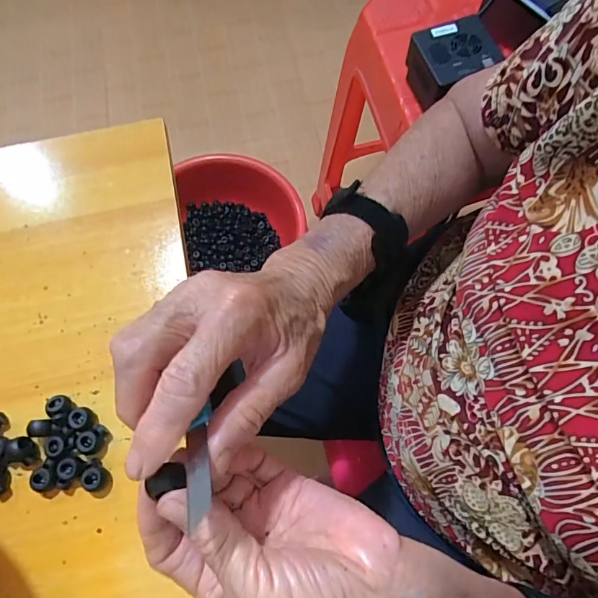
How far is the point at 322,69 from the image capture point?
1.171 m

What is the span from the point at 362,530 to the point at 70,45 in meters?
1.366

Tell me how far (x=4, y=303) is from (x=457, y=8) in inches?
23.09

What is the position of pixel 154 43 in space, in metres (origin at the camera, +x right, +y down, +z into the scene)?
(-0.390, -0.686, 1.152)

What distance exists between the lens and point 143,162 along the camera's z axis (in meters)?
0.414

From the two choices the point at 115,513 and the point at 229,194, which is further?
the point at 229,194

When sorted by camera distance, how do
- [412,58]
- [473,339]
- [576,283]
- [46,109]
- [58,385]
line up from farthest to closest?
[46,109] > [412,58] > [58,385] > [473,339] > [576,283]

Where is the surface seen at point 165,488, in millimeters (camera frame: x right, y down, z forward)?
(-60, 85, 189)

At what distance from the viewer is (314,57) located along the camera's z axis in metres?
1.190

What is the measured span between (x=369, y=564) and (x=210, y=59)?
1.243m

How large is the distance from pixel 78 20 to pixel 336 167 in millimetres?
852

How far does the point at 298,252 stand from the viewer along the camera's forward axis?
27.4 cm

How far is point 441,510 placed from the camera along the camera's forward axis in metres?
0.318

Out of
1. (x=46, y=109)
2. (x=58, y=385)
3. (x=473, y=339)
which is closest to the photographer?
(x=473, y=339)

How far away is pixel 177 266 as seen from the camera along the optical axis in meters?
0.365

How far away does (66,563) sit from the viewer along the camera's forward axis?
29.1cm

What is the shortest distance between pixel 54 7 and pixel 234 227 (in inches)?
32.66

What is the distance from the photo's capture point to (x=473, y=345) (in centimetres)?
28.9

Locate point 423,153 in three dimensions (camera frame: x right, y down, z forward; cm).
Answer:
(9.1, -10.7, 31.1)

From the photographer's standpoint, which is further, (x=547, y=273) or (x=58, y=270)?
(x=58, y=270)

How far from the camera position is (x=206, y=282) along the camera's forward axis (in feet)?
0.681

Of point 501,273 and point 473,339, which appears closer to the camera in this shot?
point 501,273

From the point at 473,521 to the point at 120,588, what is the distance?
0.248 meters
